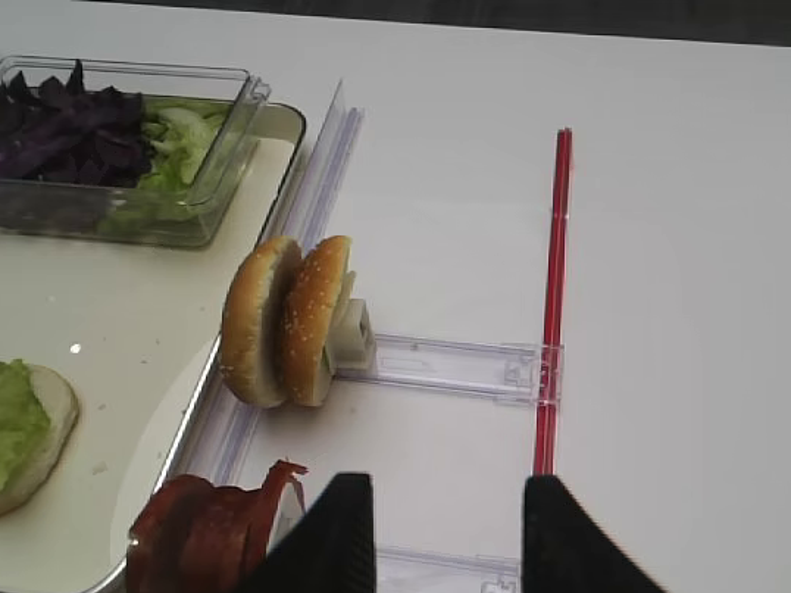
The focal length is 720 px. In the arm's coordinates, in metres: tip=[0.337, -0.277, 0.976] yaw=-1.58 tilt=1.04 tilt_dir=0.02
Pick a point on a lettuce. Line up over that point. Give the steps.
Lettuce: pixel (12, 423)
Where the gripper would land: below the image
Gap right in the image ≈ -0.224 m
Gap up in the image ≈ 0.139 m
Image right, in the arm's axes = (cos(yaw), sin(yaw)) = (cos(-1.58), sin(-1.58)) = (-0.009, -1.000)
Image up, in the arm's axes = (-sin(yaw), cos(yaw)) = (1.000, -0.009)
Move = gap right × image right + gap up × image up = -0.224 × (-0.009, -1.000) + 0.139 × (1.000, -0.009) = (0.141, 0.223) m
Goal = tip + move = (0.337, -0.277) + (0.141, 0.223) = (0.478, -0.054) m
Distance to move = √(0.141² + 0.223²) = 0.264 m
Already lined up (within 0.02 m)? 0.264 ≥ 0.02, so no
